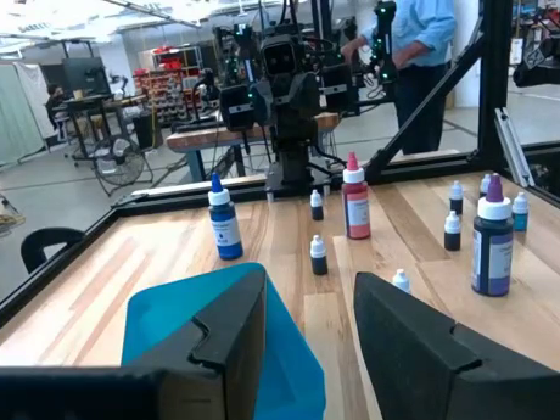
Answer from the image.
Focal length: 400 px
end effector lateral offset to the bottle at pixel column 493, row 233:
Right 7 inches.
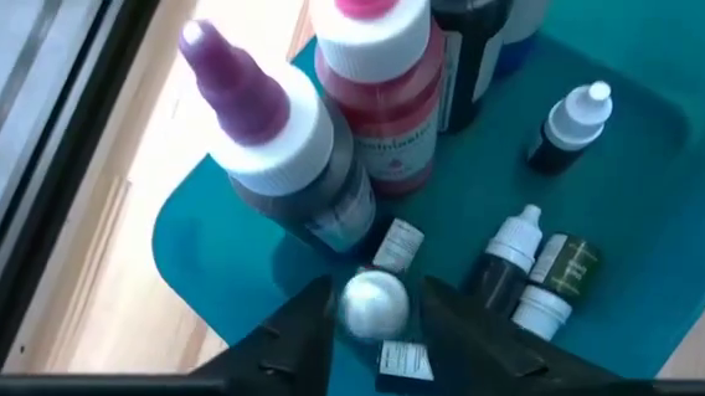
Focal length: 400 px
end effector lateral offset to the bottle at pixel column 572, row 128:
Right 3 inches.
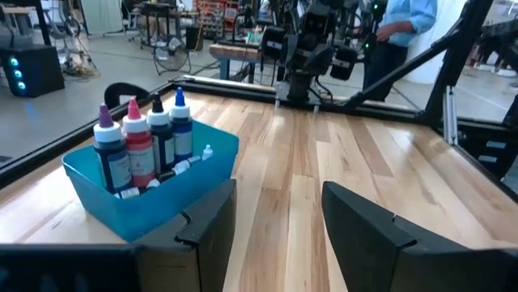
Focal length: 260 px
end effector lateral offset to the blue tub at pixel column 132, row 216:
Left 5 inches.
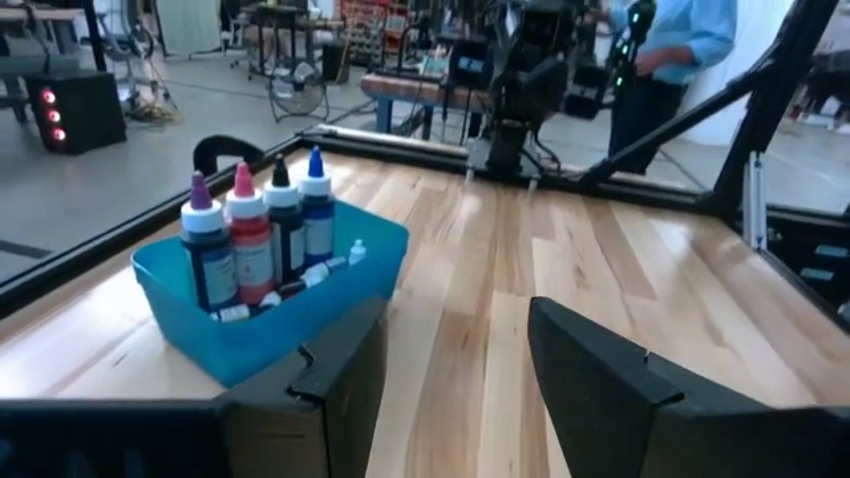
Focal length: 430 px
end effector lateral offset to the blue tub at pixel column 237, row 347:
Left 5 inches.
